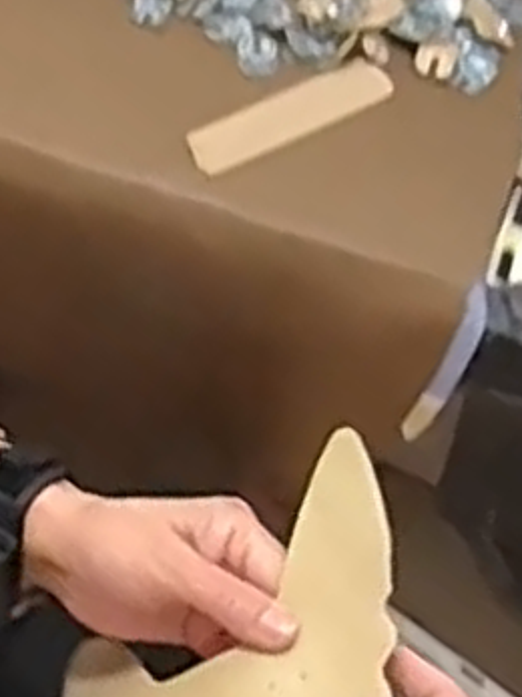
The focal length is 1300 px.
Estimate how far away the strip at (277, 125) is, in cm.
98.1
